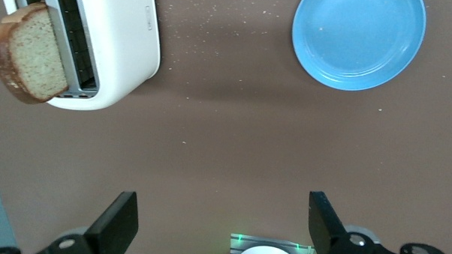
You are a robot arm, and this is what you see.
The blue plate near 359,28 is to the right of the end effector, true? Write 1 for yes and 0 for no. 1
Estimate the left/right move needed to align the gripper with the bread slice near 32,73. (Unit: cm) 22.8 cm to the left
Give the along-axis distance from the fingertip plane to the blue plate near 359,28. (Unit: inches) 12.2 in
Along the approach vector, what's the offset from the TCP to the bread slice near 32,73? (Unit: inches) 6.6 in
